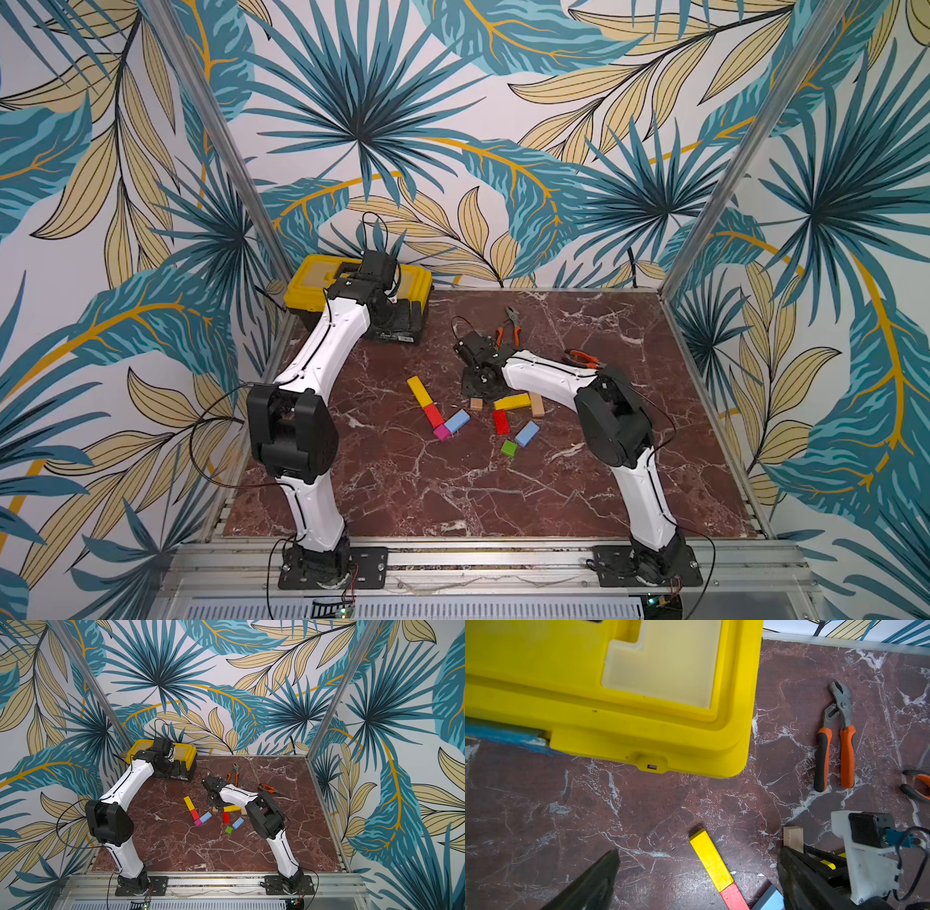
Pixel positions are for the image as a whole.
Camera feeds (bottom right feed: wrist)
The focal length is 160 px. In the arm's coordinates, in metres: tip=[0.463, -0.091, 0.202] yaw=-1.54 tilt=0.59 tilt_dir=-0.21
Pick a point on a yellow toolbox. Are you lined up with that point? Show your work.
Yellow toolbox: pixel (615, 695)
Going straight down, the gripper lands at: (680, 807)
Gap right in the image ≈ -0.049 m
Gap up in the image ≈ 0.090 m
Image right, in the arm's axes = (cos(yaw), sin(yaw)) = (cos(-1.54), sin(-1.54)) = (0.031, -1.000)
Image up, in the arm's axes = (-sin(yaw), cos(yaw)) = (1.000, 0.031)
Move = gap right × image right + gap up × image up = -0.049 × (0.031, -1.000) + 0.090 × (1.000, 0.031) = (0.088, 0.052) m
Goal = tip + move = (0.463, -0.091) + (0.088, 0.052) = (0.551, -0.039) m
Length of the move = √(0.088² + 0.052²) = 0.102 m
Lined up (within 0.02 m)? 0.102 ≥ 0.02, so no
